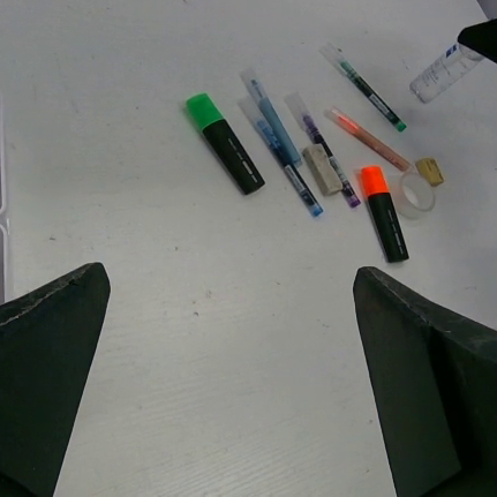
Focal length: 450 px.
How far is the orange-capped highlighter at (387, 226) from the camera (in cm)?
47.7
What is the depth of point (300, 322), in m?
0.395
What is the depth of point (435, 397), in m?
0.086
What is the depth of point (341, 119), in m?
0.514
